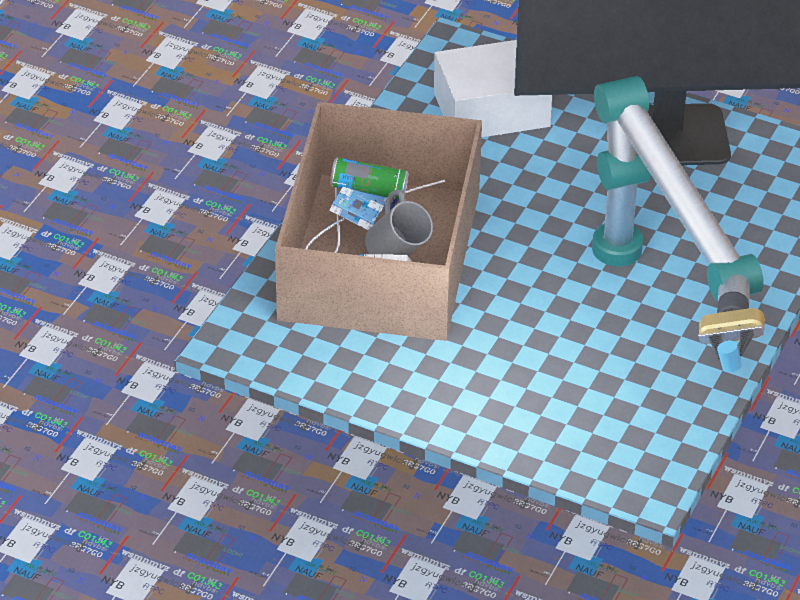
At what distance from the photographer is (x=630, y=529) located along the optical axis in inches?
188.81

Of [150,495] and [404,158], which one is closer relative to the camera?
[404,158]

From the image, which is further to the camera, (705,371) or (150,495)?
(150,495)

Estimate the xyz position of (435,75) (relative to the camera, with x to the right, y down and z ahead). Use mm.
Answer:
(67, -425, 5541)

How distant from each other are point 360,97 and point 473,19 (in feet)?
1.30

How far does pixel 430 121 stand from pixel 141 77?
162.8 cm

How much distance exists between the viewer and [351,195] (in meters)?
5.18

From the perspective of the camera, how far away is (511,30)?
689.2 centimetres

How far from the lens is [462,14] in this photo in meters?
6.93

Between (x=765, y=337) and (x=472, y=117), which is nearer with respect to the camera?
(x=765, y=337)

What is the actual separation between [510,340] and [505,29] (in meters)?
1.94

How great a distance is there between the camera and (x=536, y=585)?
5.63 meters

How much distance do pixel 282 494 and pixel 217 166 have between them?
100.9 centimetres

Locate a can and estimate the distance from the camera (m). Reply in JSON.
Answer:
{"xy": [368, 177], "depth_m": 5.170}

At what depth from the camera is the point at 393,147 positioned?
532.5cm

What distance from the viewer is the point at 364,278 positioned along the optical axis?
501.6 cm

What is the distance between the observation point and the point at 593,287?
5.19 metres

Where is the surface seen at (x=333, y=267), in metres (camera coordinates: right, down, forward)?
(-0.114, -0.056, 5.011)
